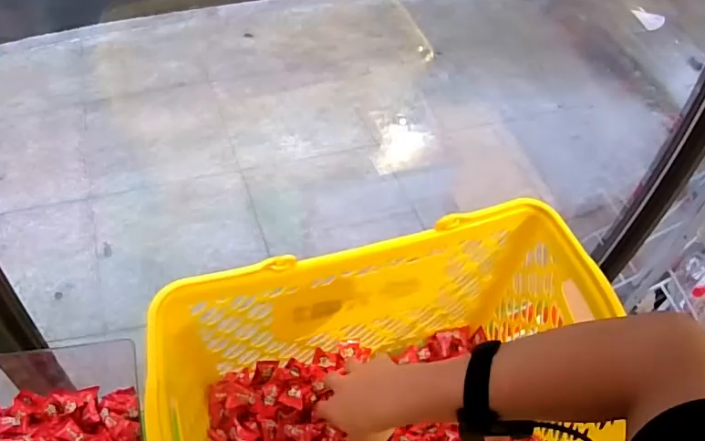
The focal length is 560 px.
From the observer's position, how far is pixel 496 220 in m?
0.62

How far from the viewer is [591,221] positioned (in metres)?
2.45

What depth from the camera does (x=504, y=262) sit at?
696mm

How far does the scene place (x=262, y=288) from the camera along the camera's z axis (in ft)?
1.81

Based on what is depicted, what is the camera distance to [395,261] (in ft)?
2.00

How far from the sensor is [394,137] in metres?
2.52

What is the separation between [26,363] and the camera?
662 millimetres

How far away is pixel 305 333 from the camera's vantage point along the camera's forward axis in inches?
25.55
